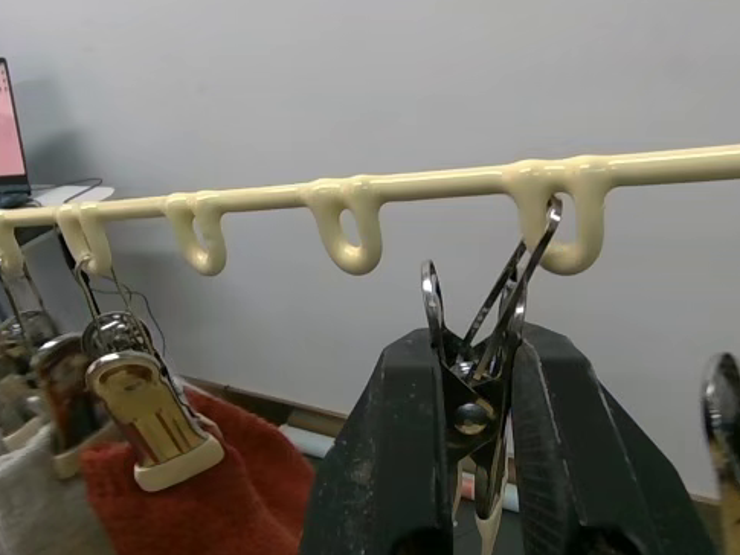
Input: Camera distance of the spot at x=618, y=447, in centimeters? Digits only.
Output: 6.7
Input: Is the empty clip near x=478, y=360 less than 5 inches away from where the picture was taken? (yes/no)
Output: yes
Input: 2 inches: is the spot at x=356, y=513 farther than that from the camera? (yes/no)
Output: yes
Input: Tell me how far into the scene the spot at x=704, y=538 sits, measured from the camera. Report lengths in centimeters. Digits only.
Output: 6.0
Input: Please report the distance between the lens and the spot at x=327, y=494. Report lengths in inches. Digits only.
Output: 2.7
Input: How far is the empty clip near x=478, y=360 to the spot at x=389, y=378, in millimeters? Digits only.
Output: 22
